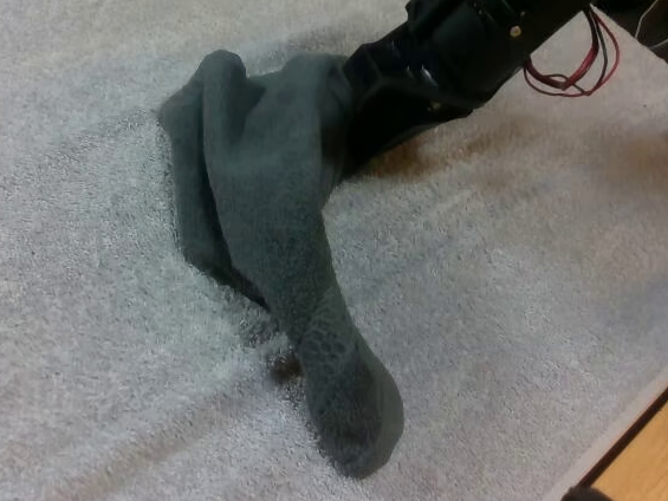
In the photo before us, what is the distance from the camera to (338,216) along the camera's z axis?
0.41 meters

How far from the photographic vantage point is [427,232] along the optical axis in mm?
419

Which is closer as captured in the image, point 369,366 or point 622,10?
point 369,366

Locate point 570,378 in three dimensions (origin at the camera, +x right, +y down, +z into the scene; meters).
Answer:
(0.126, 0.069, 0.384)

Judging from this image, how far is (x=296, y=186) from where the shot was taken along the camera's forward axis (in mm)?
328

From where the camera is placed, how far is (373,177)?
0.43 metres

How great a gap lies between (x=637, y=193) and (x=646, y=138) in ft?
0.19

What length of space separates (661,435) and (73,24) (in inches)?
16.06

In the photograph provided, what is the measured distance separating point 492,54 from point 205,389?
0.715ft

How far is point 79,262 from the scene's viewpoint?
1.164 ft

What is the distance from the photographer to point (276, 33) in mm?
481

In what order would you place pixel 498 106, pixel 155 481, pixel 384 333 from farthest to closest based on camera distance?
pixel 498 106, pixel 384 333, pixel 155 481

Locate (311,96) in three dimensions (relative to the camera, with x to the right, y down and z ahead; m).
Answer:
(-0.011, -0.078, 0.369)

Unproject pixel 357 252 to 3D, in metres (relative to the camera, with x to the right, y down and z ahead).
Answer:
(0.013, 0.001, 0.398)

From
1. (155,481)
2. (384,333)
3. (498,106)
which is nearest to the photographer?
(155,481)

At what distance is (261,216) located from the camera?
32.8 cm

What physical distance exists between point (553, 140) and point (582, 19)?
6.08 inches

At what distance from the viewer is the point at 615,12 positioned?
627mm

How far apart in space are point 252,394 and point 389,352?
0.07 m

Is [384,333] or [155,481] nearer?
[155,481]

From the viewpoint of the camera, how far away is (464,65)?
378 mm

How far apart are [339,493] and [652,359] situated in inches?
7.96

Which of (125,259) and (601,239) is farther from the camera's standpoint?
(601,239)
